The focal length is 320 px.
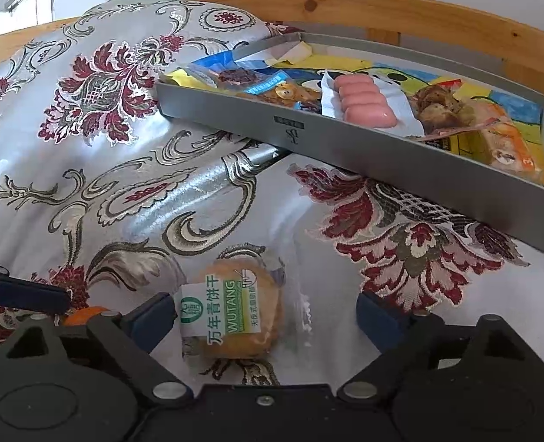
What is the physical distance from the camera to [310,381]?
0.14 metres

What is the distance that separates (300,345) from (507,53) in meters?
0.41

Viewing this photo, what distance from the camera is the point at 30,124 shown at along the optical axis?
26.5 cm

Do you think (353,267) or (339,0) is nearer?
(353,267)

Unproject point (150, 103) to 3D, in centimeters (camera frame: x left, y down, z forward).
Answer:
(12.7, -12.3, 30.8)

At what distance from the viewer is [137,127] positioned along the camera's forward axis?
0.30 m

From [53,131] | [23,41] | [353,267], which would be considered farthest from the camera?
[23,41]

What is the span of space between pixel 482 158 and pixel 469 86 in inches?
8.55

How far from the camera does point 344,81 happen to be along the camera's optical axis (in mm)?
223

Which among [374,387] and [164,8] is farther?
[164,8]

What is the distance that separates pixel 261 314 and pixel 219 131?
0.20m

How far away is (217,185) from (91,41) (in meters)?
0.32

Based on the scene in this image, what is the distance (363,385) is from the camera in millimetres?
58

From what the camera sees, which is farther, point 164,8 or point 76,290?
point 164,8

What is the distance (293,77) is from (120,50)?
0.729ft

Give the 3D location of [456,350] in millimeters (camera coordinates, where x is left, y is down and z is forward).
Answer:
(-52, 36, 75)

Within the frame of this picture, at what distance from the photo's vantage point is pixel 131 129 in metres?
0.30

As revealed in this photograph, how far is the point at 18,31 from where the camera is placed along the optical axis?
15.34 inches

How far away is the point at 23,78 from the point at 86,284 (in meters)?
0.37

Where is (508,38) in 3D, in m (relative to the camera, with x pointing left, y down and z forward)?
(-0.290, -0.221, 0.270)

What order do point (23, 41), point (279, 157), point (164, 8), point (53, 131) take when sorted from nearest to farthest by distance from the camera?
1. point (279, 157)
2. point (53, 131)
3. point (164, 8)
4. point (23, 41)

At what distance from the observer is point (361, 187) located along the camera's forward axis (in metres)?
0.19

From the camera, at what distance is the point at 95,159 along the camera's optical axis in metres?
0.28
